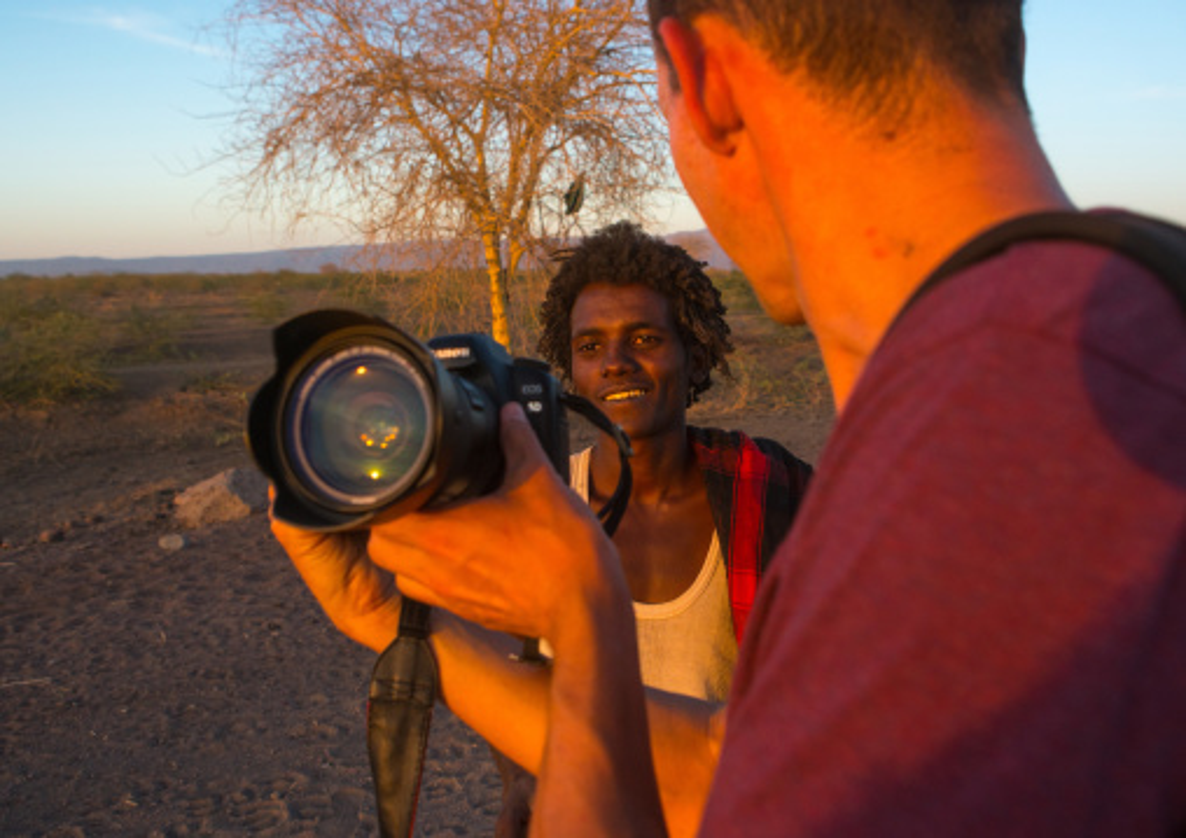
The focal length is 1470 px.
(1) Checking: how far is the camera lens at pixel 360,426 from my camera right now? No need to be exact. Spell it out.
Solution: seventy-six centimetres
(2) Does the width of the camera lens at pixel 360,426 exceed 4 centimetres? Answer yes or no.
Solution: yes
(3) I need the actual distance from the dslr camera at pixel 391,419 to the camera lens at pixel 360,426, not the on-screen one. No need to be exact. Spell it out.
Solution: two centimetres
